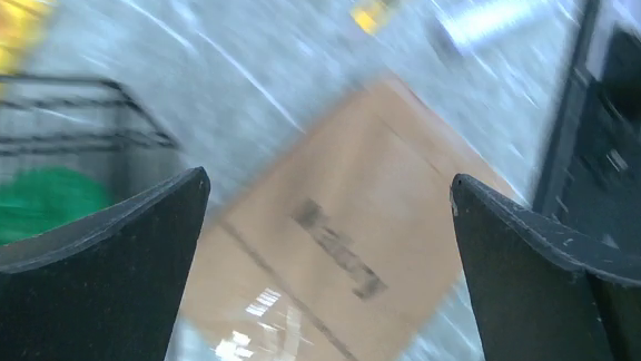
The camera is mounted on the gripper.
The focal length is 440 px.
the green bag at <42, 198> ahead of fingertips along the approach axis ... 6.2 centimeters
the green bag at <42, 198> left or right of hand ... Left
